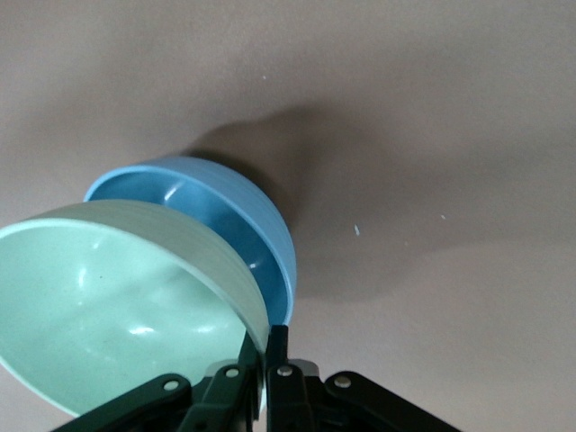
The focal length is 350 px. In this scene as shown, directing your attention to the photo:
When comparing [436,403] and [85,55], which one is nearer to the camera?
[85,55]

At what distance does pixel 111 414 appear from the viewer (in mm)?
96

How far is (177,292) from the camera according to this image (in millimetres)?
209

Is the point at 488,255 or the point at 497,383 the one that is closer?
the point at 488,255

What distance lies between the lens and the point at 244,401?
0.107 meters

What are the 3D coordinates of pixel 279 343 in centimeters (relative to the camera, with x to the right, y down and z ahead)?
(-0.4, 5.1, 14.0)

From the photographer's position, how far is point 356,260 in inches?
9.04

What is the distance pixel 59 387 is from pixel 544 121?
0.255m

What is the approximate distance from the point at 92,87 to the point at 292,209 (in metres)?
0.153

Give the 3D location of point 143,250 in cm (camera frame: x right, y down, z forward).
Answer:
(-8.5, 1.9, 20.1)

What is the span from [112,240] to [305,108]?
4.94 inches

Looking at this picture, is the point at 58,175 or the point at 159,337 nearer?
the point at 159,337

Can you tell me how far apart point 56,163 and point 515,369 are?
36.8 centimetres

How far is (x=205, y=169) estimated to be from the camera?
192 mm

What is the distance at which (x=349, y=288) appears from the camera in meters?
0.244

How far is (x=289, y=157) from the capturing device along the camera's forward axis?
20.5 centimetres

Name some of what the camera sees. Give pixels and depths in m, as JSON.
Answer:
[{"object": "blue bowl", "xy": [234, 226], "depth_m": 0.228}, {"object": "green bowl", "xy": [118, 307], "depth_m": 0.191}]

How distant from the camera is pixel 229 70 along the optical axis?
190 millimetres
